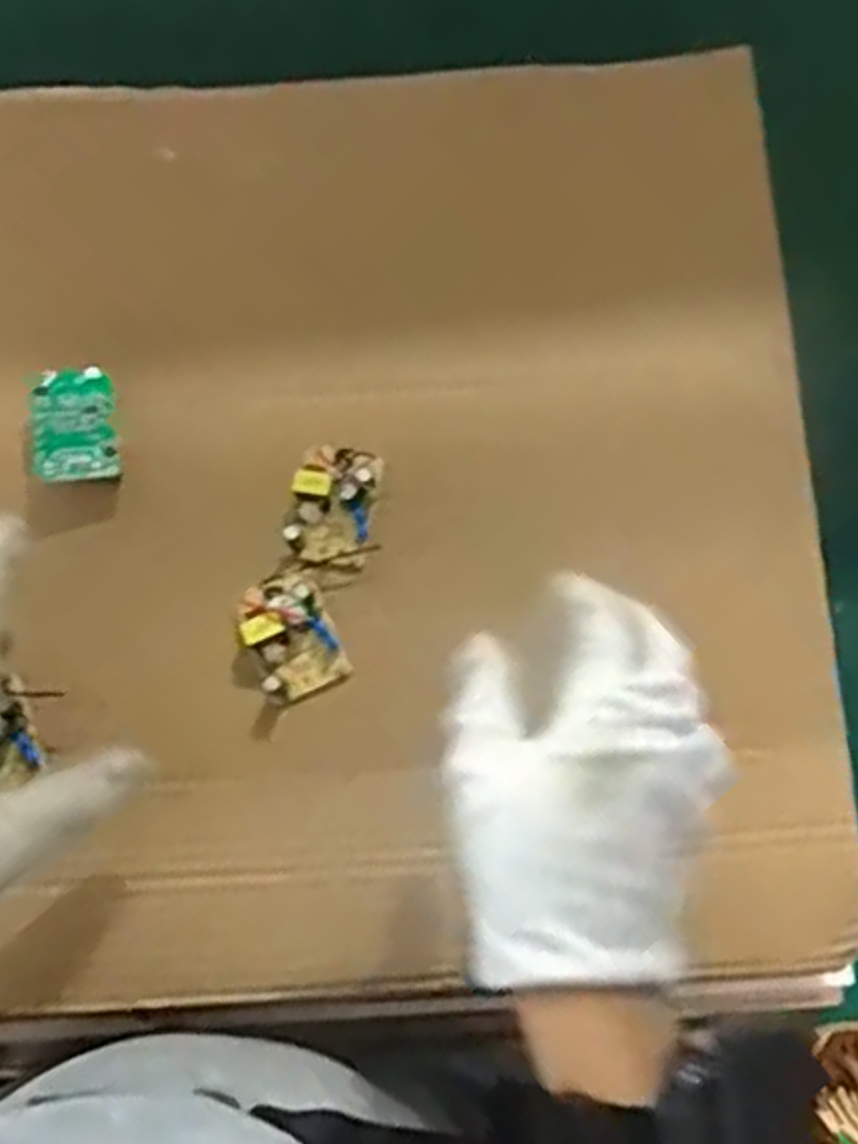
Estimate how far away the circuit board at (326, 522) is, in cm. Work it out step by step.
Opposite edges: (335, 446), (335, 582)
True size ≈ 5.8 cm
Size in pixels = 582 - 446 = 136 px
Focal length ≈ 1170 px
Depth = focal length * true size / size in pixels = 1170 * 5.8 / 136 = 49.9 cm
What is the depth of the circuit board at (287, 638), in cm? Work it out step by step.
Opposite edges: (264, 580), (313, 696)
True size ≈ 5.2 cm
Size in pixels = sqrt((313 - 264)^2 + (696 - 580)^2) = 126 px
Depth = focal length * true size / size in pixels = 1170 * 5.2 / 126 = 48.3 cm
